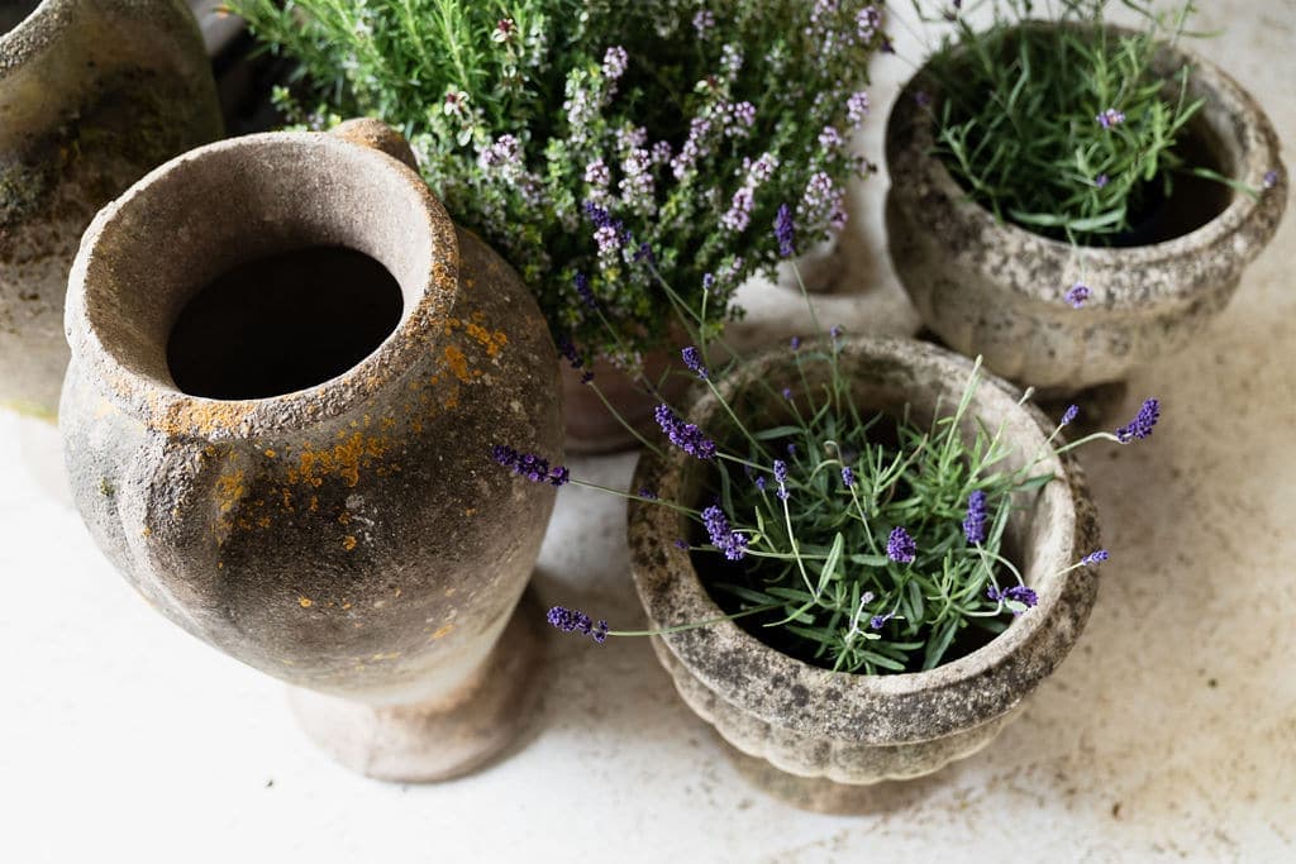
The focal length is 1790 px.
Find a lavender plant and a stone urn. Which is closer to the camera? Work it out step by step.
Lavender plant: pixel (846, 511), depth ≈ 101.7 cm
Stone urn: pixel (319, 437), depth ≈ 87.4 cm
Comparison: 87.4 < 101.7
Closer to the camera: stone urn
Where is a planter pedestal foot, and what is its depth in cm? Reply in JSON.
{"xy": [437, 720], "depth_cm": 112.8}
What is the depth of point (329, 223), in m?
0.984
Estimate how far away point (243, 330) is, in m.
1.037
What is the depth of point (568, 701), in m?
1.177
